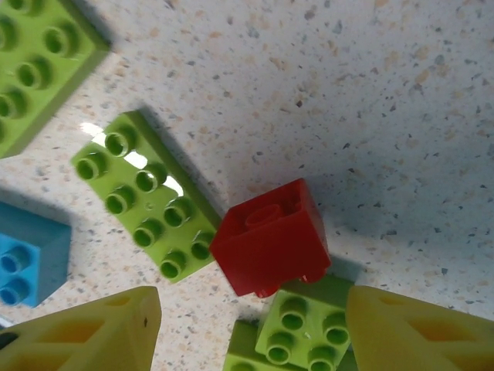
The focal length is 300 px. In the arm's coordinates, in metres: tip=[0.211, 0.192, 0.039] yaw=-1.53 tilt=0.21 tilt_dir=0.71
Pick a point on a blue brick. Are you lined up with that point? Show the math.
Blue brick: at (23, 255)
Going straight down, the gripper lands at: (252, 299)
Offset right in the picture ≈ -0.092 m
Offset up in the picture ≈ 0.003 m
Picture right, in the arm's axes = (cos(yaw), sin(yaw)) = (cos(-1.53), sin(-1.53)) = (0.041, -0.999)
Picture up, in the arm's axes = (-sin(yaw), cos(yaw)) = (0.999, 0.041)
Move = offset right × picture right + offset up × picture up = -0.092 × (0.041, -0.999) + 0.003 × (0.999, 0.041) = (-0.001, 0.092) m
Goal = tip + move = (0.211, 0.192) + (-0.001, 0.092) = (0.210, 0.284) m
Distance to move = √((-0.001)² + 0.092²) = 0.092 m
Lined up (within 0.02 m)? 0.092 ≥ 0.02, so no
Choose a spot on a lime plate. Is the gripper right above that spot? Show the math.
Lime plate: at (147, 205)
Going straight down, the gripper lands at: (252, 299)
Offset right in the picture ≈ -0.042 m
Offset up in the picture ≈ 0.022 m
Picture right, in the arm's axes = (cos(yaw), sin(yaw)) = (cos(-1.53), sin(-1.53)) = (0.041, -0.999)
Picture up, in the arm's axes = (-sin(yaw), cos(yaw)) = (0.999, 0.041)
Move = offset right × picture right + offset up × picture up = -0.042 × (0.041, -0.999) + 0.022 × (0.999, 0.041) = (0.020, 0.043) m
Goal = tip + move = (0.211, 0.192) + (0.020, 0.043) = (0.231, 0.235) m
Distance to move = √(0.020² + 0.043²) = 0.047 m
Lined up (within 0.02 m)? 0.047 ≥ 0.02, so no
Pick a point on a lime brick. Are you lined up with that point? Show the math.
Lime brick: at (301, 328)
Going straight down, the gripper lands at: (252, 299)
Offset right in the picture ≈ 0.016 m
Offset up in the picture ≈ -0.018 m
Picture right, in the arm's axes = (cos(yaw), sin(yaw)) = (cos(-1.53), sin(-1.53)) = (0.041, -0.999)
Picture up, in the arm's axes = (-sin(yaw), cos(yaw)) = (0.999, 0.041)
Move = offset right × picture right + offset up × picture up = 0.016 × (0.041, -0.999) + (-0.018) × (0.999, 0.041) = (-0.017, -0.017) m
Goal = tip + move = (0.211, 0.192) + (-0.017, -0.017) = (0.194, 0.175) m
Distance to move = √((-0.017)² + (-0.017)²) = 0.024 m
Lined up (within 0.02 m)? 0.024 ≥ 0.02, so no
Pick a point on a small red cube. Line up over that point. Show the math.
Small red cube: at (270, 238)
Going straight down, the gripper lands at: (252, 299)
Offset right in the picture ≈ 0.006 m
Offset up in the picture ≈ 0.022 m
Picture right, in the arm's axes = (cos(yaw), sin(yaw)) = (cos(-1.53), sin(-1.53)) = (0.041, -0.999)
Picture up, in the arm's axes = (-sin(yaw), cos(yaw)) = (0.999, 0.041)
Move = offset right × picture right + offset up × picture up = 0.006 × (0.041, -0.999) + 0.022 × (0.999, 0.041) = (0.022, -0.005) m
Goal = tip + move = (0.211, 0.192) + (0.022, -0.005) = (0.233, 0.187) m
Distance to move = √(0.022² + (-0.005)²) = 0.023 m
Lined up to begin with (within 0.02 m)? 0.023 ≥ 0.02, so no
